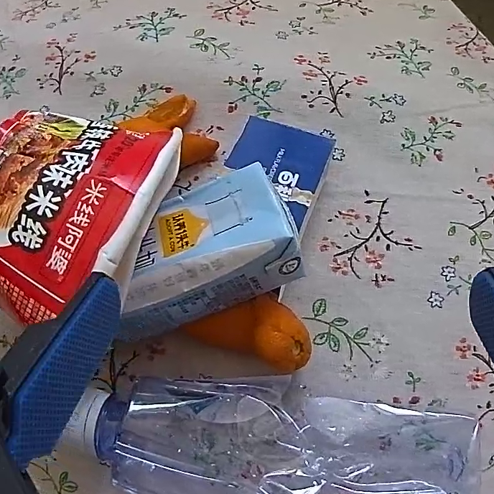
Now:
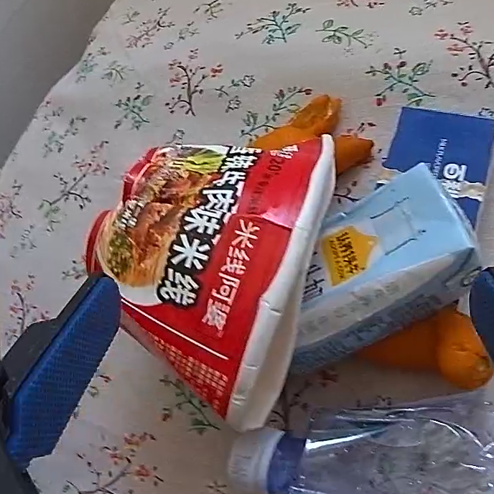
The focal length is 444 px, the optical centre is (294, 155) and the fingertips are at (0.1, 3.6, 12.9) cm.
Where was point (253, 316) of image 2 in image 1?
[91, 265]
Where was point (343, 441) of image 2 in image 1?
[165, 406]
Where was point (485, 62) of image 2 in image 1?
[334, 89]
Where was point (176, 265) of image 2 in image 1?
[29, 211]
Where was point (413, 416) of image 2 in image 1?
[232, 391]
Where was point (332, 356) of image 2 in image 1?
[159, 325]
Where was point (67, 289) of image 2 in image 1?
out of view
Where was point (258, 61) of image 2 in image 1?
[129, 55]
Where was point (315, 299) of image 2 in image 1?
[147, 267]
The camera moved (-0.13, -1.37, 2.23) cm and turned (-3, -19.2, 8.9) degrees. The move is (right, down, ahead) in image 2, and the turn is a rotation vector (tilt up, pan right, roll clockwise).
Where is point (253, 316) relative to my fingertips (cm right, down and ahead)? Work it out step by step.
In image 1: (91, 265)
Lens distortion: too large to triangulate
Estimated depth ~ 13.4 cm
Right of the camera ~ -1.3 cm
Down from the camera ~ 5.1 cm
From the fingertips = (right, down, depth) - fingertips = (-1.3, 5.1, 13.4) - (0.1, 3.6, 12.9) = (-1.4, 1.5, 0.5) cm
Is that point where the fingertips would close? maybe
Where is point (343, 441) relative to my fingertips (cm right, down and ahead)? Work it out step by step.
In image 1: (165, 406)
Lens distortion: too large to triangulate
Estimated depth ~ 16.1 cm
Right of the camera ~ 2.1 cm
Down from the camera ~ 12.3 cm
From the fingertips = (right, down, depth) - fingertips = (2.1, 12.3, 16.1) - (0.1, 3.6, 12.9) = (2.0, 8.7, 3.2) cm
Is that point where the fingertips would close? no
